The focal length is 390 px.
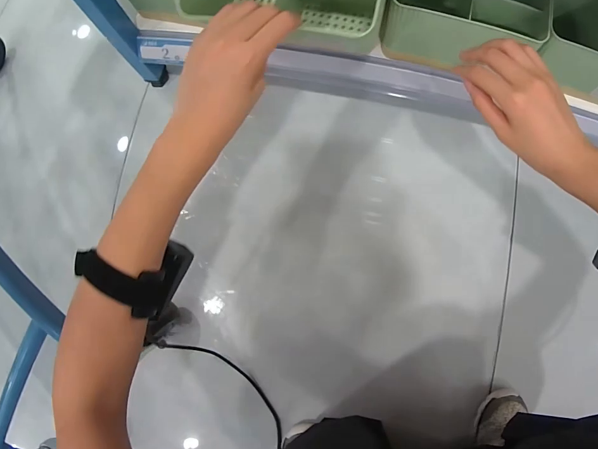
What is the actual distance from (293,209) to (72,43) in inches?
21.93

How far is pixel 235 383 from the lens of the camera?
1.704 ft

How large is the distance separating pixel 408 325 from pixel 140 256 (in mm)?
380

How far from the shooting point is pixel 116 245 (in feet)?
0.831

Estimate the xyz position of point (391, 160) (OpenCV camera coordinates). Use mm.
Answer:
(129, -91, 536)

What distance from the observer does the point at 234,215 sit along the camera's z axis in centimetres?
54.9

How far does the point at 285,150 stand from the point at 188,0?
11.50 inches

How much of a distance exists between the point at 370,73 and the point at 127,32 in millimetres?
323

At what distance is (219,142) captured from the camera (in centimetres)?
26.6

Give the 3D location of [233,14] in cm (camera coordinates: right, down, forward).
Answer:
(-5.2, -14.0, 23.9)

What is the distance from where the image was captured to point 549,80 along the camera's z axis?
242mm

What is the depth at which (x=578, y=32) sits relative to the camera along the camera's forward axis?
0.353 m

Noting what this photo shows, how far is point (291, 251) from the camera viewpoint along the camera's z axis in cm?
53.2

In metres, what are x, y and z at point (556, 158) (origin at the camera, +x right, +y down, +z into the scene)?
(0.188, -0.047, 0.240)

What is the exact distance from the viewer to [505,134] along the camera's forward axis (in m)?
0.264

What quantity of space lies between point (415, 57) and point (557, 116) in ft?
0.656

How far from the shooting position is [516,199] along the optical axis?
1.696ft
